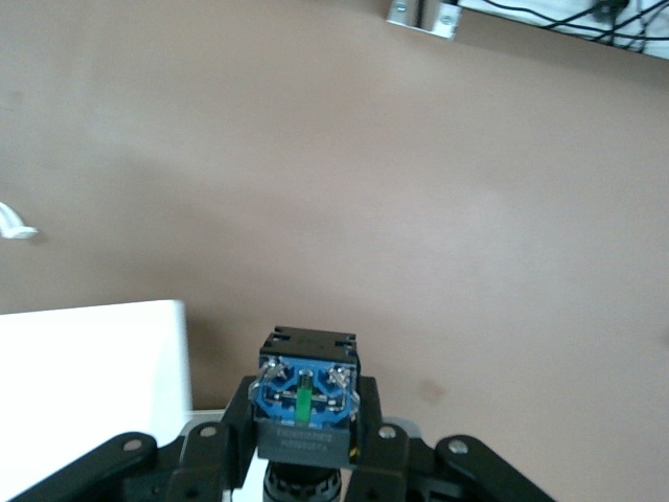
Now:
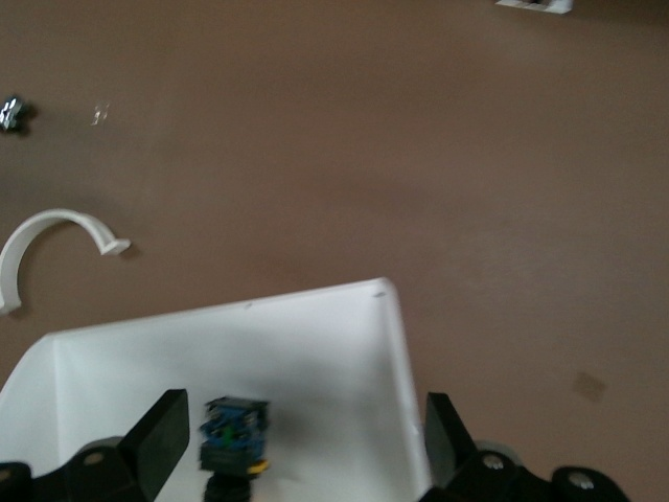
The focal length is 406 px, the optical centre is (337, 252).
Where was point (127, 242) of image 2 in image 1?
[34, 229]
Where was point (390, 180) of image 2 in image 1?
[273, 188]
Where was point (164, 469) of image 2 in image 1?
on the gripper
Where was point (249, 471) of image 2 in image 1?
moved
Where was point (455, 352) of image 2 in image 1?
hidden
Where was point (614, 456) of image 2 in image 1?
hidden
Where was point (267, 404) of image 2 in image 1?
moved
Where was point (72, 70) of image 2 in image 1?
out of view
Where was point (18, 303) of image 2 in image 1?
out of view
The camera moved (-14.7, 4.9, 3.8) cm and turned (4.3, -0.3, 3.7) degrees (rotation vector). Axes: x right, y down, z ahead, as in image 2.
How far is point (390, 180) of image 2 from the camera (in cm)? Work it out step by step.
In image 1: (273, 188)
Lens distortion: small
Without the rotation = (273, 188) rotated by (-4.3, 0.3, -3.7) degrees = (273, 223)
Parallax in x = 273 - 390 = -117 px
Pixels from centre = 273 - 337 = -64 px
Depth = (focal length * move right - pixels from centre * move ahead) / parallax = (406 * (-14.7) - (-64) * 3.8) / (-117) = (-5968.2 - (-243.2)) / (-117) = -5725 / (-117) = 48.9 cm
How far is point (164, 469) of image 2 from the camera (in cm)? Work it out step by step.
In image 1: it moves with the camera, so can't triangulate
Depth: about 13.0 cm
